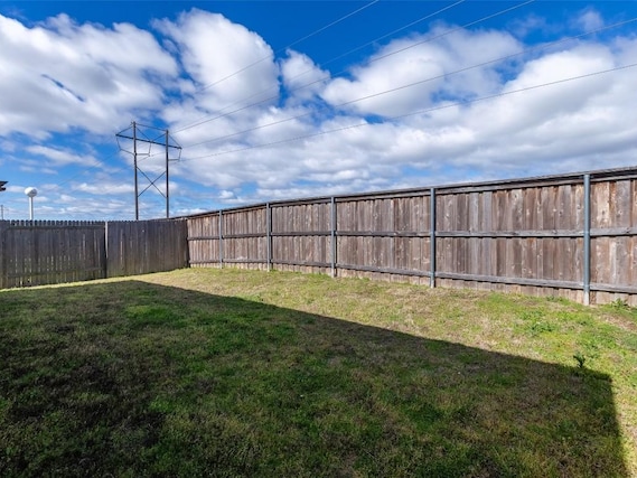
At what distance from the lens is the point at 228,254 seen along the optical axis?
38.1 ft

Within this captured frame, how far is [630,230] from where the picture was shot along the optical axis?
4.70m

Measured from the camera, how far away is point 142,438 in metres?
2.11

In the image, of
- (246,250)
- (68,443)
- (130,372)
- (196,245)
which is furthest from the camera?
(196,245)

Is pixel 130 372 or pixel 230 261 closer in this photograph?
pixel 130 372

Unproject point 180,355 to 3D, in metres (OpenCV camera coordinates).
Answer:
(-1.46, 1.24, 3.56)

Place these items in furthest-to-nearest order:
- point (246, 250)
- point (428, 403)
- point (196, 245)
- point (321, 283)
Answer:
point (196, 245), point (246, 250), point (321, 283), point (428, 403)

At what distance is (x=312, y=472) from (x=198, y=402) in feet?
3.77

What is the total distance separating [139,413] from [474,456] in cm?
225

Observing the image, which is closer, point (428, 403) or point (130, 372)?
point (428, 403)

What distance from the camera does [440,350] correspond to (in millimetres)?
3764

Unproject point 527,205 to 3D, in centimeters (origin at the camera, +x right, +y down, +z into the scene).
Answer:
(363, -58, 564)

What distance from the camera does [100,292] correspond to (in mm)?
7506

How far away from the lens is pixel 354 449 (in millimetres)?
2023

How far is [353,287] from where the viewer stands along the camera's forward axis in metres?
7.26

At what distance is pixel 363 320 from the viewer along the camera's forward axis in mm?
5065

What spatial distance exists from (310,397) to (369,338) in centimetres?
173

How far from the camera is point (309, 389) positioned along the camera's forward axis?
281 cm

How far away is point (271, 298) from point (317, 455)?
189 inches

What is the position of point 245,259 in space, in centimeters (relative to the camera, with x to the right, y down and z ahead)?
(-237, 67, 1096)

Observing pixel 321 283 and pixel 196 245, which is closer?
pixel 321 283

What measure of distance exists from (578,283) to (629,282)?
0.61 metres

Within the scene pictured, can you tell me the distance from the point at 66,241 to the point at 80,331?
7.54 meters
